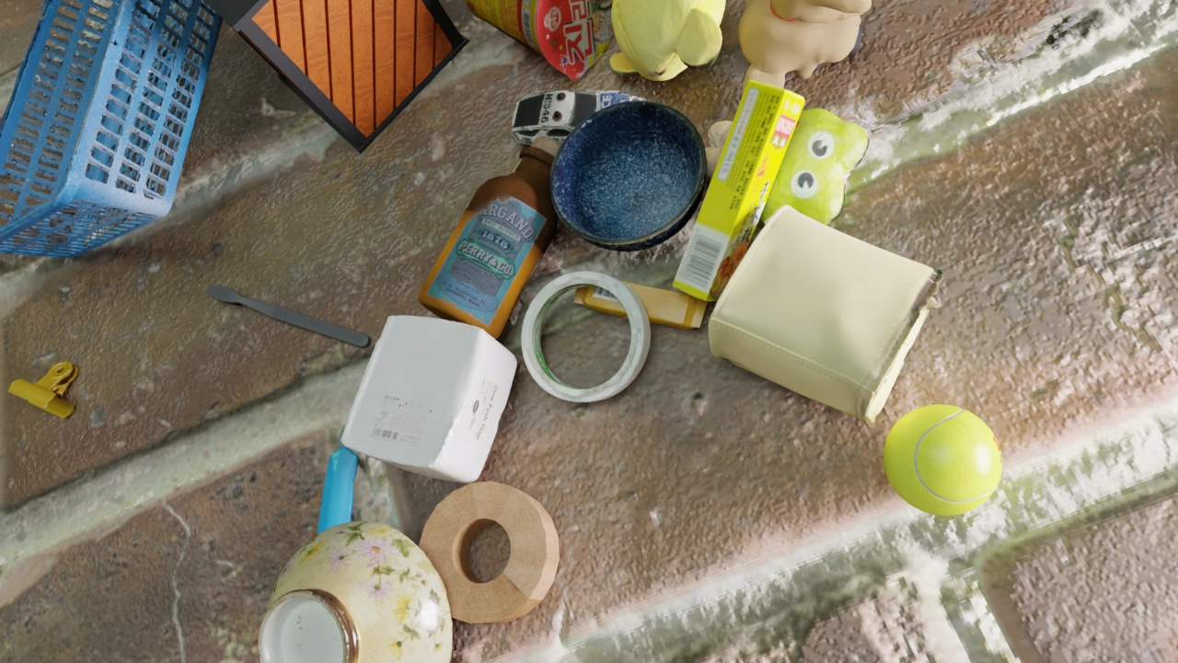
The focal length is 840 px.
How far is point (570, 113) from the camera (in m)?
0.65
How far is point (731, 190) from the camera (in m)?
0.56
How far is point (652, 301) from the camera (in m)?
0.60
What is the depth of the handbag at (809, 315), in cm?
54.6
